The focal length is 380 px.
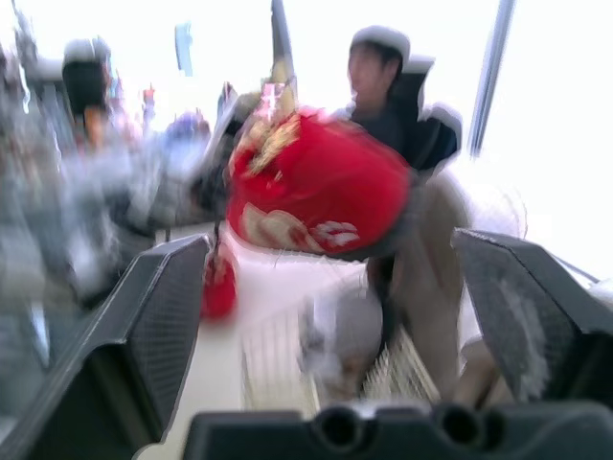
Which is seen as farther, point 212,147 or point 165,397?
point 212,147

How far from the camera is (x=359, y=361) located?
0.29 metres

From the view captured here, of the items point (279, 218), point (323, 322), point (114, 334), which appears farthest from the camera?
point (323, 322)

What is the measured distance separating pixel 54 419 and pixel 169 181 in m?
0.31

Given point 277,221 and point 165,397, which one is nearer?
point 165,397

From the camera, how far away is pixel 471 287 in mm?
96

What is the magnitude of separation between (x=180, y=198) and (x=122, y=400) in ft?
0.96

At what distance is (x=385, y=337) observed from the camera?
293 mm

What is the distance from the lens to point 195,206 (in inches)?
13.21

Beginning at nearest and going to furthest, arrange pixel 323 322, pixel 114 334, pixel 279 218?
pixel 114 334 → pixel 279 218 → pixel 323 322

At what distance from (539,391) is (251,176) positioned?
0.15 meters

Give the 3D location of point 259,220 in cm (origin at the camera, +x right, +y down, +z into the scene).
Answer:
(-2.5, -0.5, 19.2)

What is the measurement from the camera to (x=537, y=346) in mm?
67

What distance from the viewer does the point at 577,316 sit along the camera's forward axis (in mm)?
60

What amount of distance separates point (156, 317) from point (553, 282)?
7.2 cm

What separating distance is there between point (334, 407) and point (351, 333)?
0.24m

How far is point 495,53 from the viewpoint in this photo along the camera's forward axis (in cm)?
107.7

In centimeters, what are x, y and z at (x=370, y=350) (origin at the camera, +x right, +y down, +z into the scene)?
(4.9, 9.4, 29.2)

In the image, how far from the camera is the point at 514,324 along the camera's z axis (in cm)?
7.4

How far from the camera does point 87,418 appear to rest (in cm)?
5.8

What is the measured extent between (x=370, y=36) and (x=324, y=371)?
3.109 feet

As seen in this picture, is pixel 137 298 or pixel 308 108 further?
pixel 308 108

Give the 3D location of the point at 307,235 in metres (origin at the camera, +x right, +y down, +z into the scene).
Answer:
(0.000, 0.003, 0.182)
